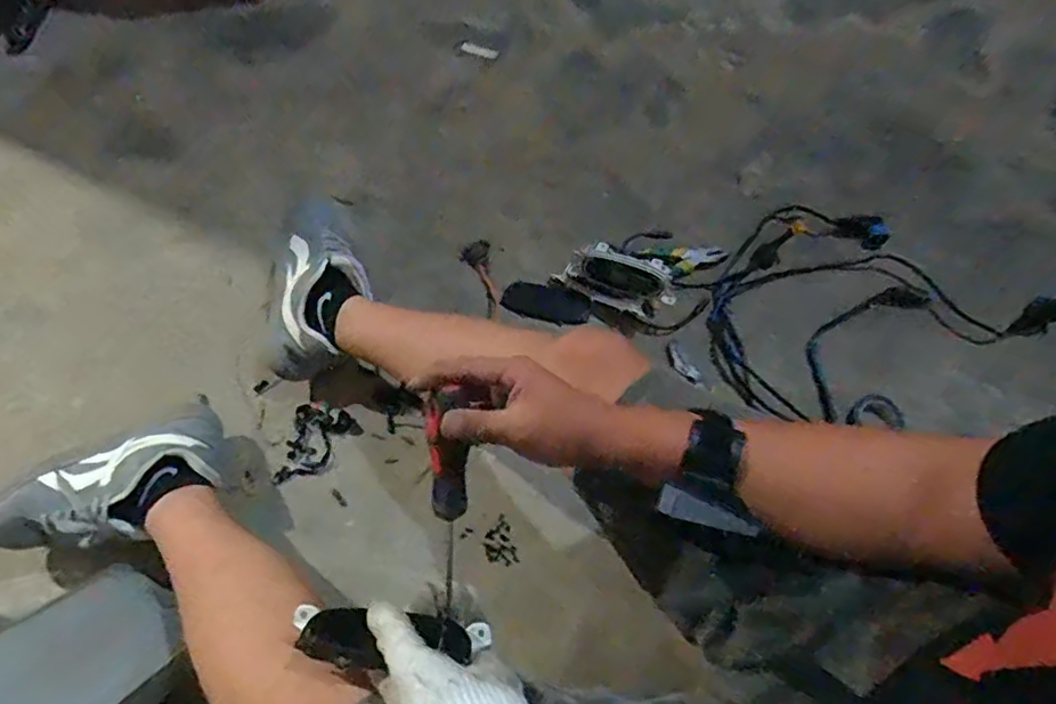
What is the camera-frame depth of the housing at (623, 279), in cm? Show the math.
Opposite edges: (568, 262), (675, 299)
Actual size across the line of sight ≈ 16.4 cm
Size in the image = √((675 − 568)² + (299 − 262)²) = 113 px
Focal length ≈ 650 px
Distance from the camera = focal length × actual size ÷ size in the image = 650 × 16.4 ÷ 113 = 94.3 cm
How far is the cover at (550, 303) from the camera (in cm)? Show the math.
Opposite edges: (502, 291), (591, 312)
Actual size across the line of sight ≈ 13.5 cm
Size in the image = √((591 − 502)² + (312 − 291)²) = 91 px
Distance from the camera = focal length × actual size ÷ size in the image = 650 × 13.5 ÷ 91 = 96.4 cm
